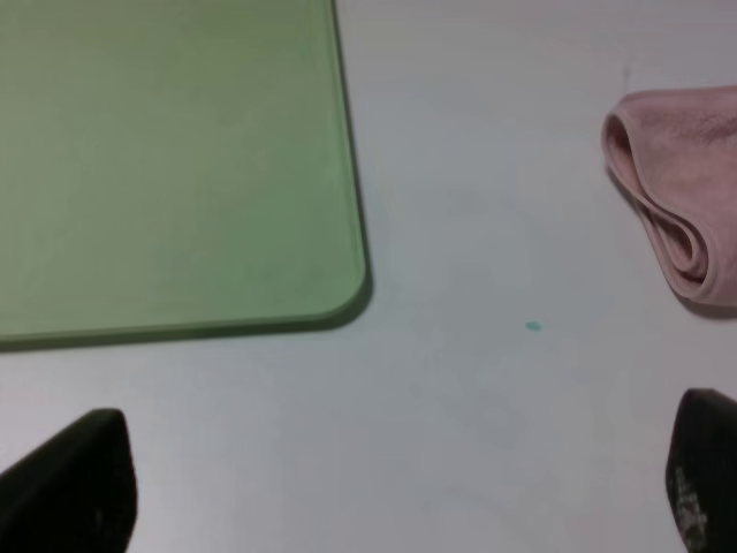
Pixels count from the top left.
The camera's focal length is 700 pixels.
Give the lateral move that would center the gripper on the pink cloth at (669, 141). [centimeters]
right 19.4

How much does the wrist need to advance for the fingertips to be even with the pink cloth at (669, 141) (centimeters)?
36.3

